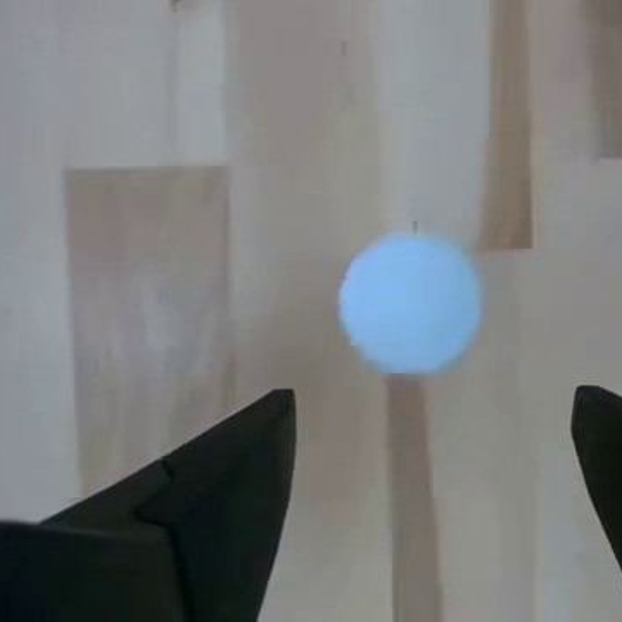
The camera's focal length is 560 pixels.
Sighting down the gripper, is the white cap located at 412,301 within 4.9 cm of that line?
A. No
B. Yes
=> B
